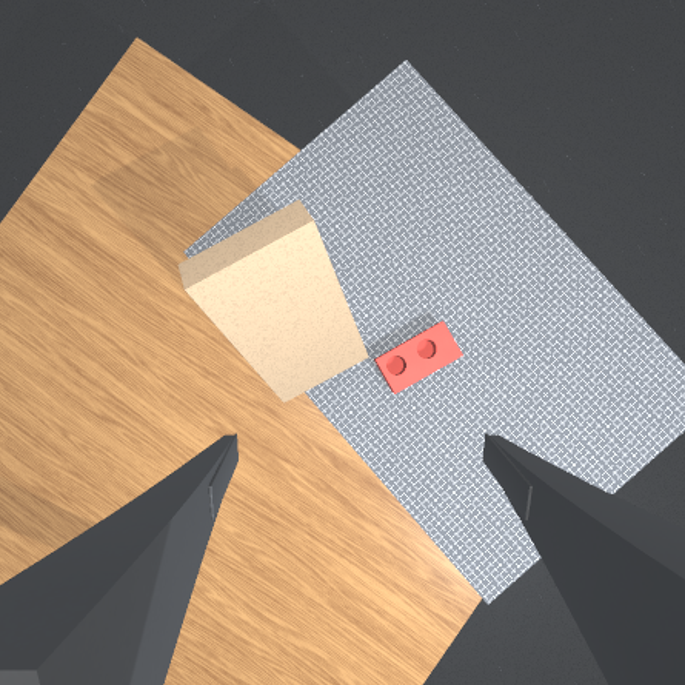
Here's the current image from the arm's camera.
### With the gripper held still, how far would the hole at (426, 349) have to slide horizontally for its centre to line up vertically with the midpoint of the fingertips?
12.5 cm

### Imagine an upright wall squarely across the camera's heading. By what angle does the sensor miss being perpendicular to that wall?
3 degrees

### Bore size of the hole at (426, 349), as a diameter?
2.7 cm

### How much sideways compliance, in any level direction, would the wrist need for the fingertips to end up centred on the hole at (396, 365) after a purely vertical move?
7.9 cm

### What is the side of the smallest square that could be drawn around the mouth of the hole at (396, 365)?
2.7 cm

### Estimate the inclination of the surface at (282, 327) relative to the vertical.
36 degrees

